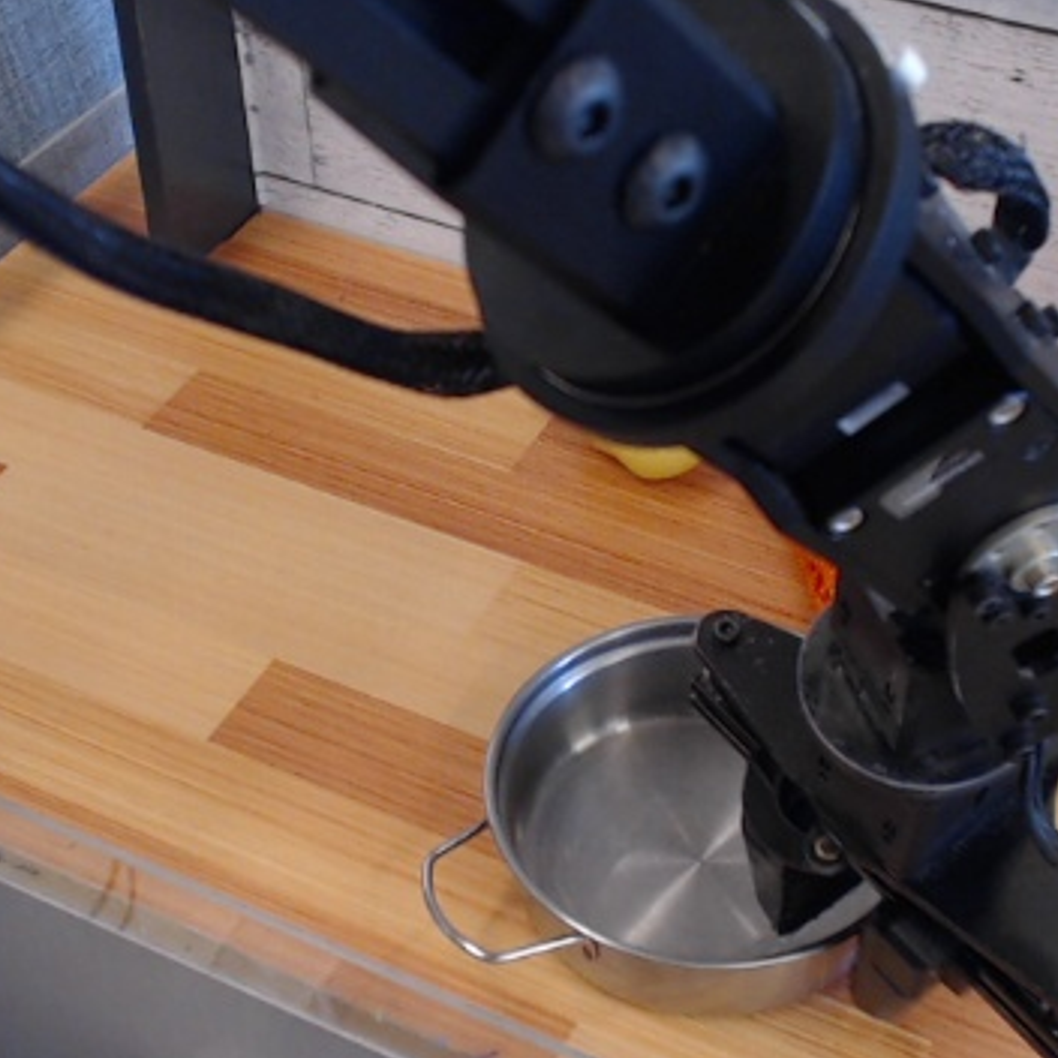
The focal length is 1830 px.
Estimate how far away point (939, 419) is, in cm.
21.0
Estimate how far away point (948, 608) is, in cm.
24.0
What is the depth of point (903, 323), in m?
0.196
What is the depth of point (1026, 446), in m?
0.213
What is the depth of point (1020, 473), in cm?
21.7
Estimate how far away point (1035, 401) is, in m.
0.207
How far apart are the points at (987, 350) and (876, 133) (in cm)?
3.7
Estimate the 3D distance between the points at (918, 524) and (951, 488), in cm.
0.6
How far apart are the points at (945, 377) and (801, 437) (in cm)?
1.9
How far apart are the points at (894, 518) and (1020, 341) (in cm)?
2.6
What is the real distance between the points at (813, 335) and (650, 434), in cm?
1.9
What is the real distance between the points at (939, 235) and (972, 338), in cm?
1.2
